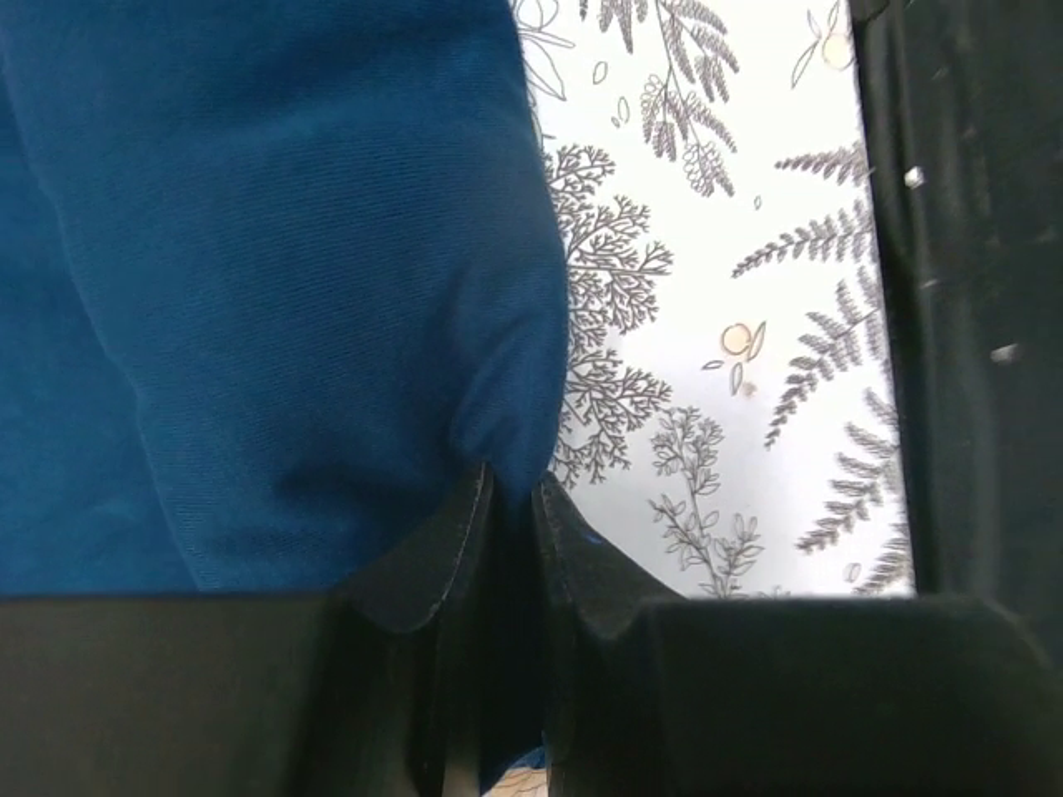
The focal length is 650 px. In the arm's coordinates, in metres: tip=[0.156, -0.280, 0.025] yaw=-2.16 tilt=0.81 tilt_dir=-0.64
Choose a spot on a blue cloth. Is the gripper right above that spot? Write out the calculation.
Blue cloth: at (283, 258)
Where the gripper would land: (512, 483)
Offset right in the image: about -0.045 m
Offset up in the image: about 0.047 m
Image right, in the arm's axes = (cos(yaw), sin(yaw)) = (cos(-2.16), sin(-2.16)) = (-0.556, -0.831)
Image up, in the arm's axes = (-sin(yaw), cos(yaw)) = (0.831, -0.556)
Move = offset right * image right + offset up * image up = -0.045 * (-0.556, -0.831) + 0.047 * (0.831, -0.556) = (0.064, 0.011) m
Target = tip + move = (0.156, -0.280) + (0.064, 0.011) = (0.220, -0.269) m
Distance to move = sqrt(0.064^2 + 0.011^2) = 0.065 m
Lined up (within 0.02 m)? 0.065 >= 0.02, so no
